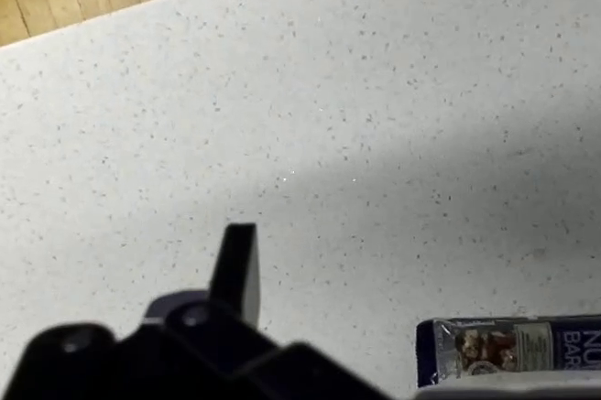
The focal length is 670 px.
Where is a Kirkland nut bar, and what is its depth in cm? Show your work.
Location: (491, 345)
Edge pixels: (535, 317), (538, 370)
Size in pixels = √((538 − 535)² + (370 − 317)²) = 53 px
Actual size ≈ 3.5 cm
Distance = focal length × actual size ÷ size in pixels = 670 × 3.5 ÷ 53 = 44.2 cm
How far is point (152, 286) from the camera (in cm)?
47.4
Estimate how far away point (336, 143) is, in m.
0.44
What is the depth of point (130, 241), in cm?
46.6
